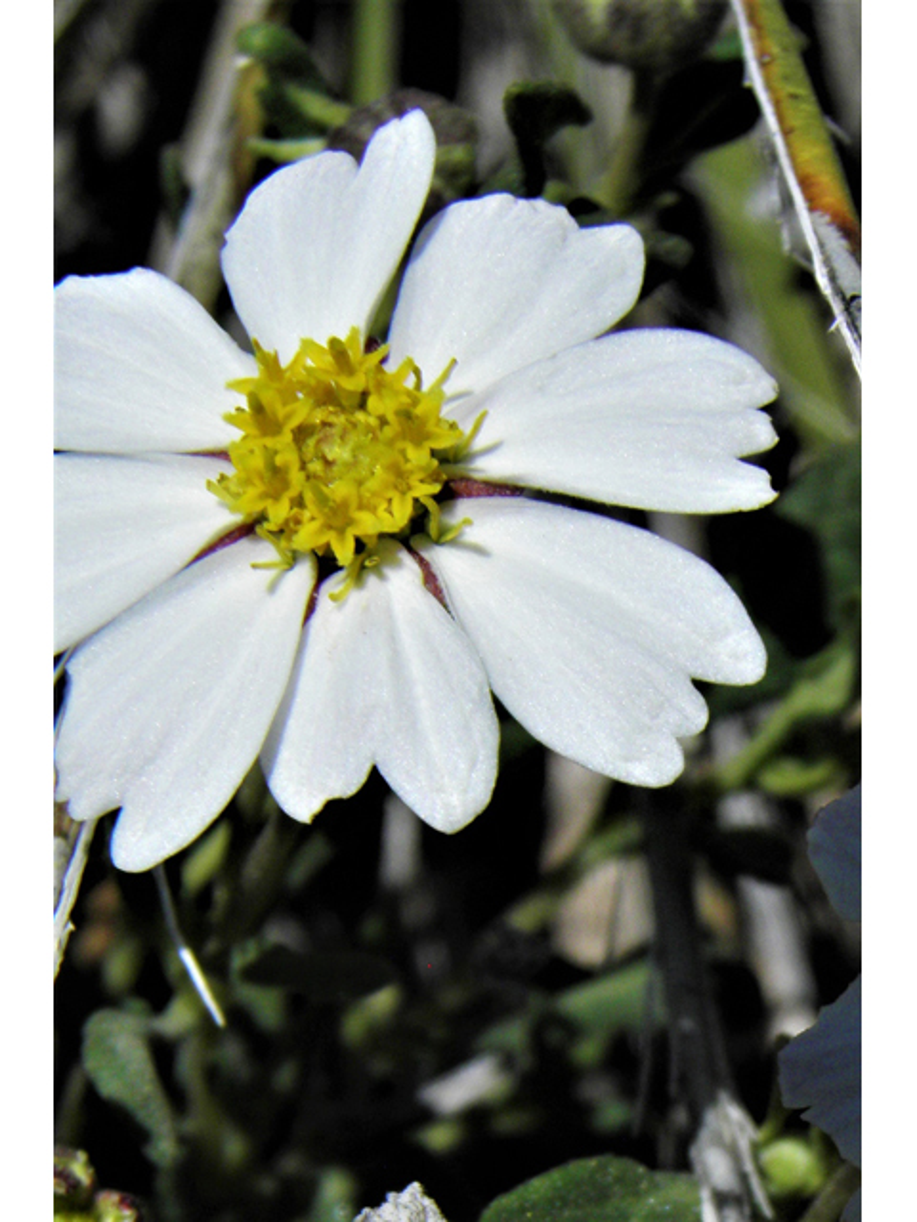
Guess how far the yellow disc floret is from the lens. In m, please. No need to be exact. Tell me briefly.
Maybe 0.08 meters.
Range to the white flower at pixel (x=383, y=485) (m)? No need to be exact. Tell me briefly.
Approximately 0.08 meters.
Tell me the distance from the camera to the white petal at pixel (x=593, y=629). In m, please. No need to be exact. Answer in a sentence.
The camera is 0.07 meters from the white petal at pixel (x=593, y=629).
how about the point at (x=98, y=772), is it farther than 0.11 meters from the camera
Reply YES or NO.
NO
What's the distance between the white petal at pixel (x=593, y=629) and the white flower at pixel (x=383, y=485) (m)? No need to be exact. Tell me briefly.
Estimated: 0.01 meters.
